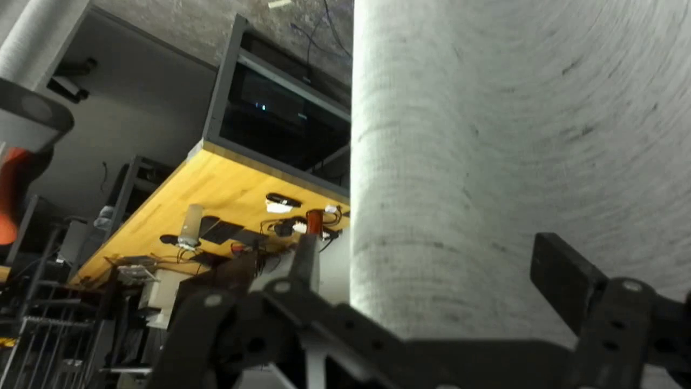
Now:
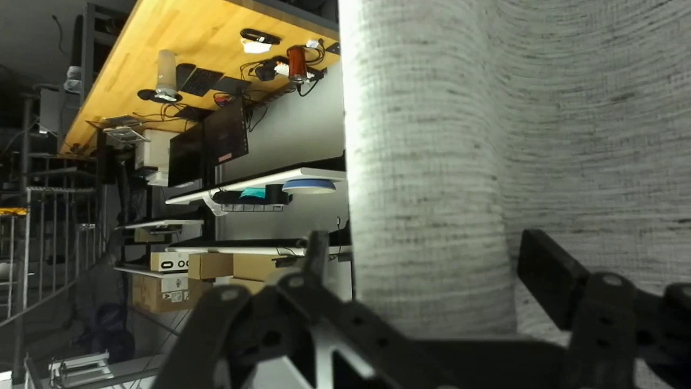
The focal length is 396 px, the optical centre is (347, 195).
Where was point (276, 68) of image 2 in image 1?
[294, 226]
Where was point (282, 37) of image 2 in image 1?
[303, 202]
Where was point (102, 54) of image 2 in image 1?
[137, 199]
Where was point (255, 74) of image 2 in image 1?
[274, 230]
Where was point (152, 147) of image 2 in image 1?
[160, 287]
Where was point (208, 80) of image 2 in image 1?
[229, 231]
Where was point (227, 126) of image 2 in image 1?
[238, 275]
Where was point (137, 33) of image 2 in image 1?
[174, 189]
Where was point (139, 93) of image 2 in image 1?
[161, 237]
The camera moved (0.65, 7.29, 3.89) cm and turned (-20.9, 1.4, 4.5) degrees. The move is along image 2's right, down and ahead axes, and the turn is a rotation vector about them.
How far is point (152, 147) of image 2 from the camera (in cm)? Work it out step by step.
In image 1: (160, 287)
Lens distortion: small
Without the rotation = (160, 287) rotated by (20.9, -1.4, -4.5) degrees = (155, 156)
Disparity in y = 156 − 147 = 9 px, too small to triangulate
Estimated depth ≈ 352.6 cm
